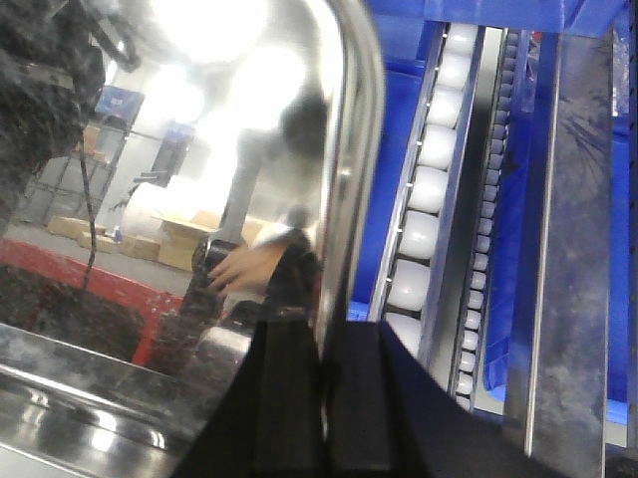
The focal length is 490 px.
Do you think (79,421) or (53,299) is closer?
(53,299)

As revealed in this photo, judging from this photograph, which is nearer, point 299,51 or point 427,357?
point 299,51

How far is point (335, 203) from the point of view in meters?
0.13

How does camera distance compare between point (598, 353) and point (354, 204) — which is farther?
point (598, 353)

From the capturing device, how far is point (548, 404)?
0.25m

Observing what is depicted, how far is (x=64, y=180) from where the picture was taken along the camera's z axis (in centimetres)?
21.3

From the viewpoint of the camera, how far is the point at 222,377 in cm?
23.5

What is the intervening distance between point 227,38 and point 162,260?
91 mm

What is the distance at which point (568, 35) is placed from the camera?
35.5 centimetres

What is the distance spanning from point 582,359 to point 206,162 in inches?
8.53

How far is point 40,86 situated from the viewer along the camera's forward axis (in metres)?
0.21

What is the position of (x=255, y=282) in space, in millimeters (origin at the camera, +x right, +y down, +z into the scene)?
(-20, 20, 161)

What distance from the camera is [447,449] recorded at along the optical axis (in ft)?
0.23

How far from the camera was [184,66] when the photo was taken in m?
0.17

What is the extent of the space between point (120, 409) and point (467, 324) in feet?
2.22

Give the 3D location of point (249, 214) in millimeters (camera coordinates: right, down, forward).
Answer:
(-22, -2, 157)

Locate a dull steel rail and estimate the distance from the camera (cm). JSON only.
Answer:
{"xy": [579, 249], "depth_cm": 28.4}

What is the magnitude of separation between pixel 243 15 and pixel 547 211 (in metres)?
0.22
